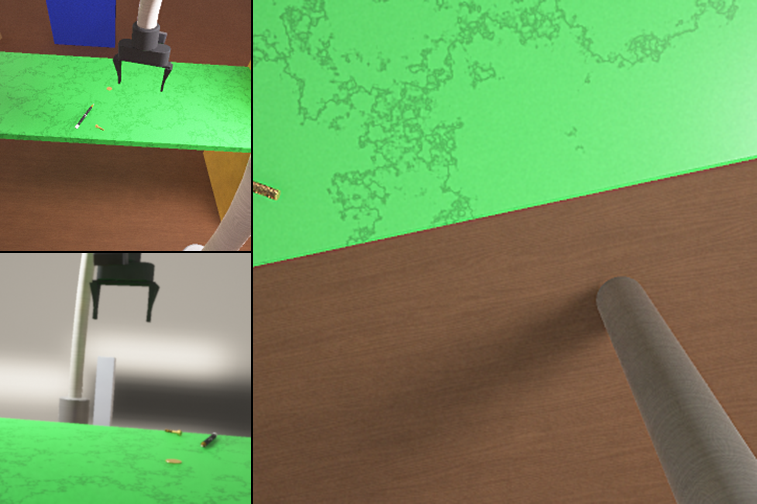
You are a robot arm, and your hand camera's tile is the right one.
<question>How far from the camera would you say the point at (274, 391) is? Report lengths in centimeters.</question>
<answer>118.4 cm from the camera.</answer>
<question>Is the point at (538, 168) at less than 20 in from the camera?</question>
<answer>Yes</answer>
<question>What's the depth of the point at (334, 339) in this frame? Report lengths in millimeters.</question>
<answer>The depth is 1154 mm.</answer>
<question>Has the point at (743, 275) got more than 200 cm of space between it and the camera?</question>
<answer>No</answer>
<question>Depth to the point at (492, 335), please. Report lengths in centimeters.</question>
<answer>The point at (492, 335) sits about 115.1 cm away.</answer>
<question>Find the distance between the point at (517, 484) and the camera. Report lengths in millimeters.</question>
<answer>Maybe 1238 mm.</answer>
